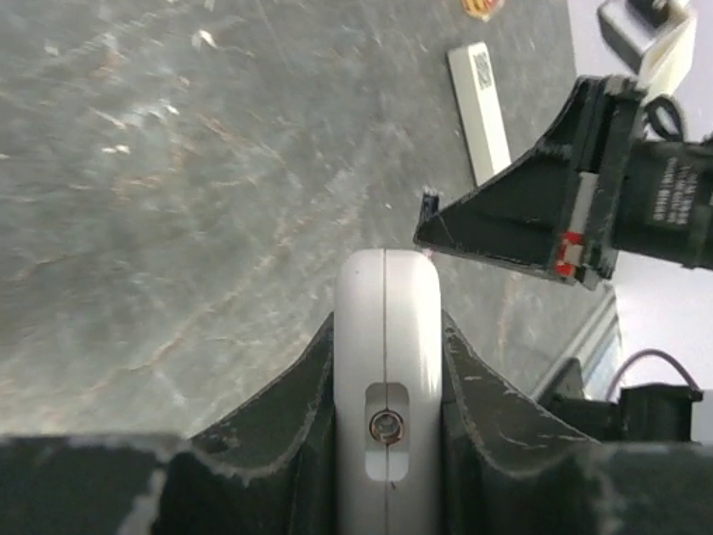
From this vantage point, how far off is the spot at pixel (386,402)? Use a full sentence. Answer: In camera coordinates, the spot at pixel (386,402) has a depth of 8.9 cm.
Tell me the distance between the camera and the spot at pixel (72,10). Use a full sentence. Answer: Looking through the camera, the spot at pixel (72,10) is about 23.3 cm away.
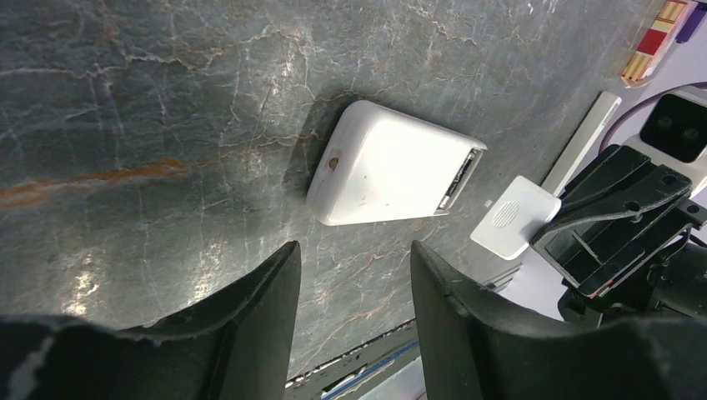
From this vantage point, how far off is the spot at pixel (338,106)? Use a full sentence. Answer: In camera coordinates, the spot at pixel (338,106) has a depth of 14.2 cm.
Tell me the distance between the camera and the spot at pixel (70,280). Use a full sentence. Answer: Looking through the camera, the spot at pixel (70,280) is about 10.6 cm away.
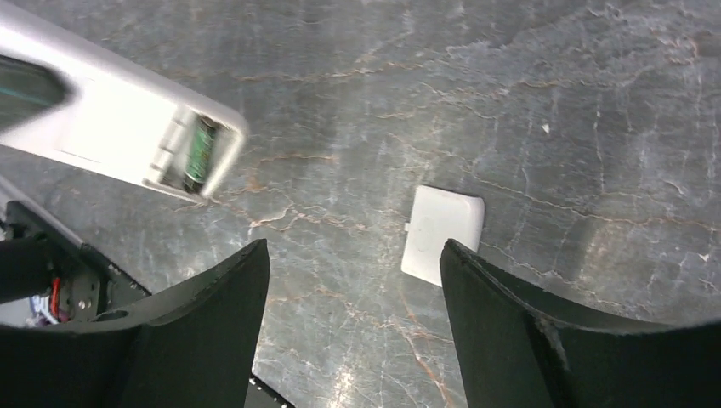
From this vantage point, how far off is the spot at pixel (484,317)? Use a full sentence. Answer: In camera coordinates, the spot at pixel (484,317) has a depth of 9.9 cm.
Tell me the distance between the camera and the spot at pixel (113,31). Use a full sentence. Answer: Looking through the camera, the spot at pixel (113,31) is about 31.1 cm away.
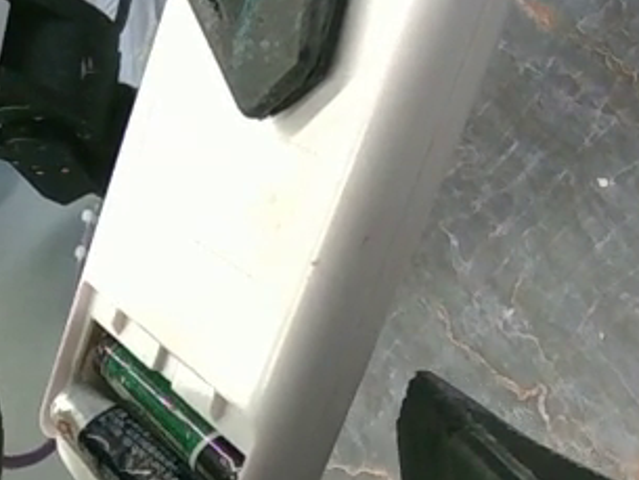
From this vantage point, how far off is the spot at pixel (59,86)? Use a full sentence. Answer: In camera coordinates, the spot at pixel (59,86) has a depth of 41.5 cm.
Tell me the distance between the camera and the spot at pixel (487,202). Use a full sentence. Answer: Looking through the camera, the spot at pixel (487,202) is about 38.1 cm away.
